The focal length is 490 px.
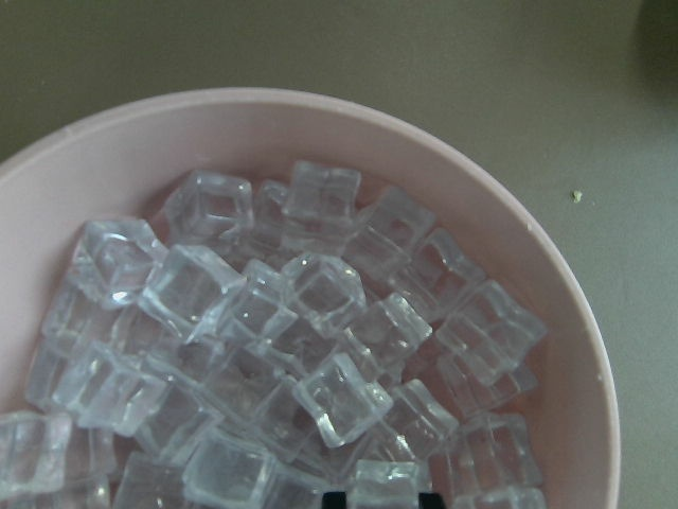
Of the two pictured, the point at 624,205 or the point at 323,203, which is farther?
the point at 624,205

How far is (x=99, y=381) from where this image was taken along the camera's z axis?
159 mm

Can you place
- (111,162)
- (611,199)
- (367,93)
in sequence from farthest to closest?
(611,199), (367,93), (111,162)

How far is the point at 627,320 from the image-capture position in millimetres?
251

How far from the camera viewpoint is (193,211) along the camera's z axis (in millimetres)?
163

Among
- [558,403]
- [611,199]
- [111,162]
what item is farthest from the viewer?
[611,199]

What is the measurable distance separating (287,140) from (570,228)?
167 millimetres

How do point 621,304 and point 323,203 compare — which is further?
point 621,304

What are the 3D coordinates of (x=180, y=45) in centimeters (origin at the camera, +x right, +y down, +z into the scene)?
(-7.0, -9.2, 21.6)

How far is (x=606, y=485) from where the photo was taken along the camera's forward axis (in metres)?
0.14

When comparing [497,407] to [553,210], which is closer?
[497,407]

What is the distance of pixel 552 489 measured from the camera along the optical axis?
6.23 inches

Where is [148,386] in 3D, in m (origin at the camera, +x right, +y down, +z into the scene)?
(-0.064, 0.045, 0.164)

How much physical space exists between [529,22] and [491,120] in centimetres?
5.3

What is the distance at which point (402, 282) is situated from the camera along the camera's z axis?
167 mm

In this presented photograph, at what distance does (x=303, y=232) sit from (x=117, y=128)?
0.07 metres

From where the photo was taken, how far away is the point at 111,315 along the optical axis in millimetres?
162

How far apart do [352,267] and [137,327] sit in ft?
0.24

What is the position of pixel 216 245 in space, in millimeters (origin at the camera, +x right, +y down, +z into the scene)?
(-42, -3, 165)

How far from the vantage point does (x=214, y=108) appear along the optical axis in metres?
0.12

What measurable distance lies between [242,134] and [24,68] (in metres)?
0.13

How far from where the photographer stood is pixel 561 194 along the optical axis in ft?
0.80

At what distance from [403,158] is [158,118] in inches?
2.60
